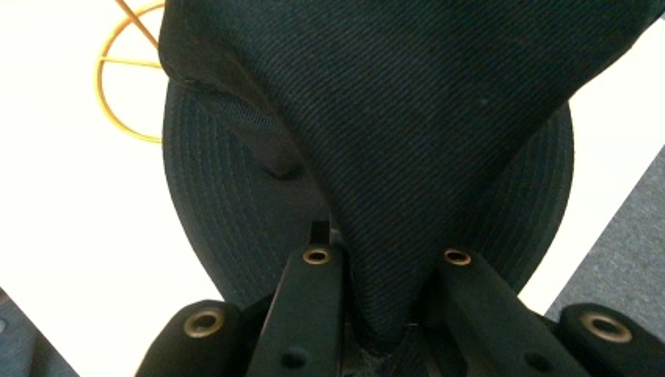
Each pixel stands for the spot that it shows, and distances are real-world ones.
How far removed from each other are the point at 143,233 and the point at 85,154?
0.102 meters

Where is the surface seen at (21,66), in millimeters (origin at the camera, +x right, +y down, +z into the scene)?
(-323, -126, 353)

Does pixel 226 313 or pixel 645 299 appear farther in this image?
pixel 645 299

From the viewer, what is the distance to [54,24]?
364mm

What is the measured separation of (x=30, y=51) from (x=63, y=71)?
0.150ft

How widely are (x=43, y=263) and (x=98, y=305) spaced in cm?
6.7

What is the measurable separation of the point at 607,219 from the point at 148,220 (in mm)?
420

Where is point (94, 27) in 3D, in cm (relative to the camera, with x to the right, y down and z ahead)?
(-25.4, -17.2, 36.2)

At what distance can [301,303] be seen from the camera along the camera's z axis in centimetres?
6.3

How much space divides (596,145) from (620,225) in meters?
0.940

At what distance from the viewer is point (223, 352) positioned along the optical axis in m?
0.053

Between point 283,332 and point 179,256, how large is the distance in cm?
28.5

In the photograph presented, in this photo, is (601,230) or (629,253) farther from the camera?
(629,253)

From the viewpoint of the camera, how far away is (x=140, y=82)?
1.139 feet

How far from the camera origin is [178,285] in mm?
301

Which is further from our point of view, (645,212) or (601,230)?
(645,212)

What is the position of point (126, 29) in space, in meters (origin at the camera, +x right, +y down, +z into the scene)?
(-0.220, -0.170, 0.362)

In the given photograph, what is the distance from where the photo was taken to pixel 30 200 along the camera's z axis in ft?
1.052

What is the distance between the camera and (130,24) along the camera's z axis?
0.363 metres

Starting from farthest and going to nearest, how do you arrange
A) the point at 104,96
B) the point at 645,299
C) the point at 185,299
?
the point at 645,299 > the point at 104,96 > the point at 185,299

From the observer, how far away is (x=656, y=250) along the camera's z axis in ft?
3.292

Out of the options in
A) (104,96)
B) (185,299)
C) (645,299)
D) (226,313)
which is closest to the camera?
(226,313)

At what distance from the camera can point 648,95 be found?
329 millimetres
